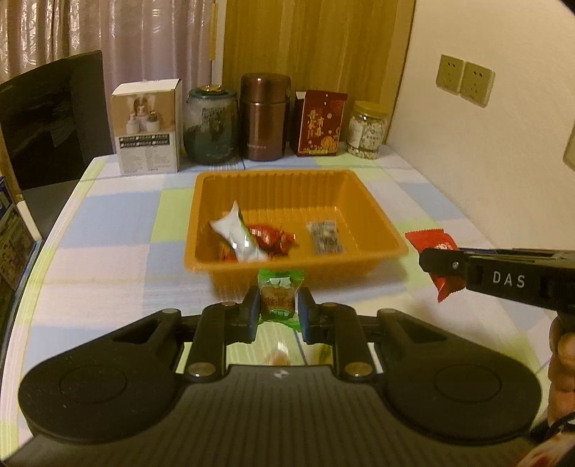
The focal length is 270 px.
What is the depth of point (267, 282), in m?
0.152
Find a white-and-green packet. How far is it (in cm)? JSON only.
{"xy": [239, 234], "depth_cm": 35.6}
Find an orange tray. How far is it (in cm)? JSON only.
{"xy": [377, 230], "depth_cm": 37.1}
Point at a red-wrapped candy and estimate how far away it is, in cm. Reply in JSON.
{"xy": [270, 235], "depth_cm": 37.2}
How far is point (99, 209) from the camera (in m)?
0.412
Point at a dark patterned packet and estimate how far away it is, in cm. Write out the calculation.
Pixel: (325, 237)
Edge pixels: (312, 241), (338, 233)
Apparent span = √((338 − 312)² + (241 − 233)²) = 27 px
True span ≈ 4.1 cm
Distance = focal length × true span ÷ apparent span = 270 × 4.1 ÷ 27 = 41.0 cm
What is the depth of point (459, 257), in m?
0.152
